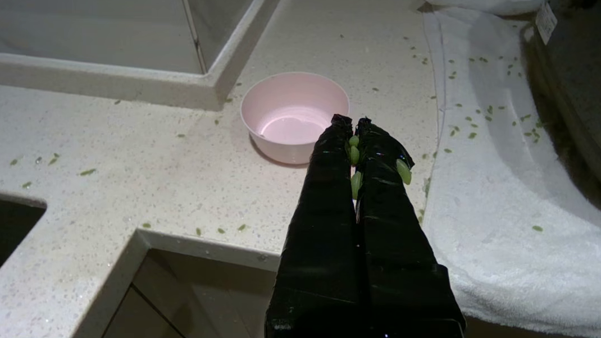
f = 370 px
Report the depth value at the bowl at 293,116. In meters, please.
0.451 m.

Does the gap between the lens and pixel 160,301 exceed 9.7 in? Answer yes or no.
Yes.

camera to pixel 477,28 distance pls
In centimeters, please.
55.4 cm.

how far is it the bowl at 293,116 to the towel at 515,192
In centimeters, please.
26.0 cm.

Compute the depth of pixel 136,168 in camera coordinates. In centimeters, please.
40.4 cm.

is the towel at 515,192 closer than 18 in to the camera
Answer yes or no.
Yes.

